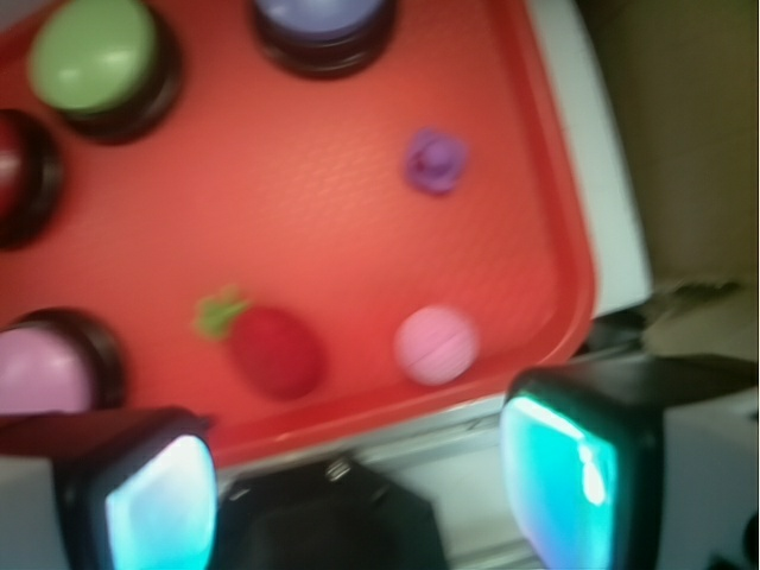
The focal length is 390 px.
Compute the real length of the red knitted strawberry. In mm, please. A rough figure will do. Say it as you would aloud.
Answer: Seventy-one millimetres.
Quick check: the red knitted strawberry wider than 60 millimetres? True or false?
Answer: False.
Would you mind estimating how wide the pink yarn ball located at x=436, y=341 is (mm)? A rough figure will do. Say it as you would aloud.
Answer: Forty-three millimetres.
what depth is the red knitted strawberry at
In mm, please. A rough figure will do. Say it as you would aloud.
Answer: One hundred ninety-five millimetres.
